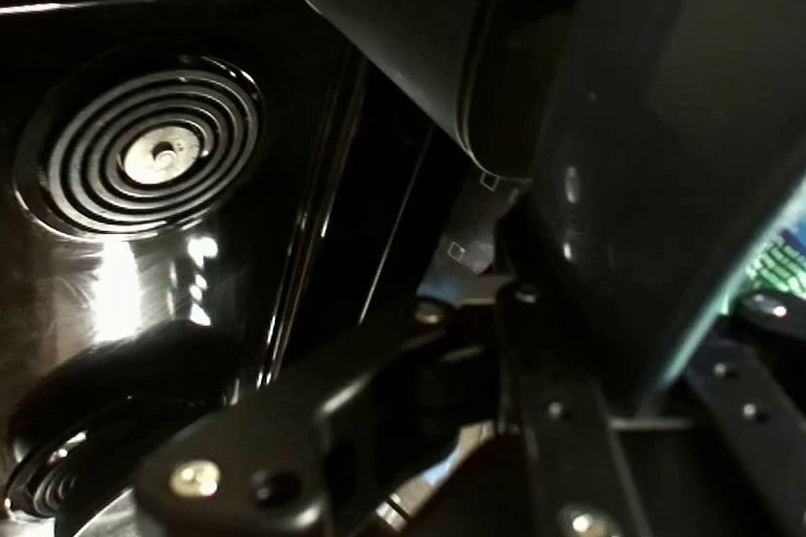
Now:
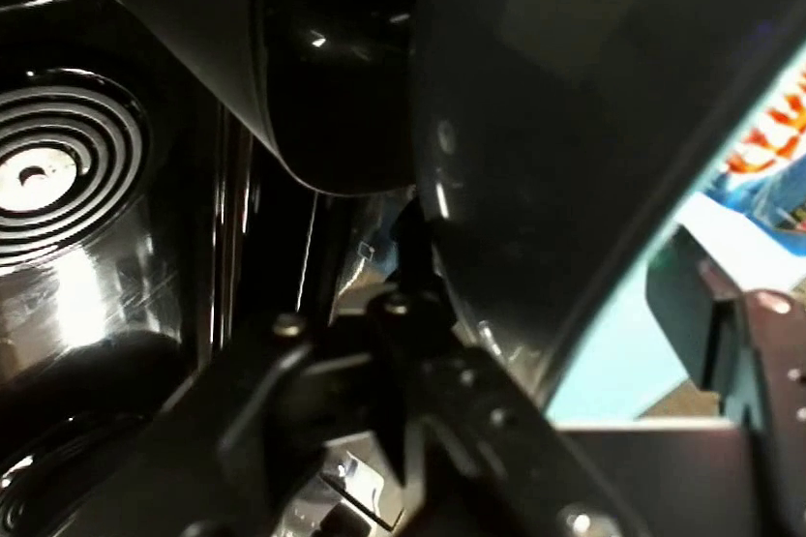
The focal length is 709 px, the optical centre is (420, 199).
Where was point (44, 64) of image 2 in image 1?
[194, 51]
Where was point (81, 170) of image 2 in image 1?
[203, 152]
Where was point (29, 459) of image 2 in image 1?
[83, 434]
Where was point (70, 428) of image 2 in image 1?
[129, 406]
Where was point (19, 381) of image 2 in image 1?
[97, 351]
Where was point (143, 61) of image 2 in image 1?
[274, 59]
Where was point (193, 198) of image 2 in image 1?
[284, 194]
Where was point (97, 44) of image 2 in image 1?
[243, 38]
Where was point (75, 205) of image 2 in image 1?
[190, 184]
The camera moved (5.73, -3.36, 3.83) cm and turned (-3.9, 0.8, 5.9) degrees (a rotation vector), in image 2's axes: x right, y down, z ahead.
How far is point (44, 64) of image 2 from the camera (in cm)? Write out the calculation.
In image 1: (194, 51)
Lens distortion: small
With the camera's turn undone = (194, 51) rotated by (3.9, -0.8, -5.9) degrees = (163, 24)
Shift in x = 163 - 44 = 119 px
Pixels from centre = 163 - 420 = -257 px
Depth = (focal length * move right - pixels from centre * move ahead) / shift = (709 * 5.73 - (-257) * 3.83) / 119 = (4062.57 - (-984.31)) / 119 = 5046.88 / 119 = 42.4 cm
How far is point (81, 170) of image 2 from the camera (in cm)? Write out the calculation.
In image 1: (203, 152)
Lens distortion: small
With the camera's turn undone = (203, 152) rotated by (3.9, -0.8, -5.9) degrees = (185, 126)
Shift in x = 185 - 81 = 104 px
Pixels from centre = 185 - 420 = -235 px
Depth = (focal length * move right - pixels from centre * move ahead) / shift = (709 * 5.73 - (-235) * 3.83) / 104 = (4062.57 - (-900.05)) / 104 = 4962.62 / 104 = 47.7 cm
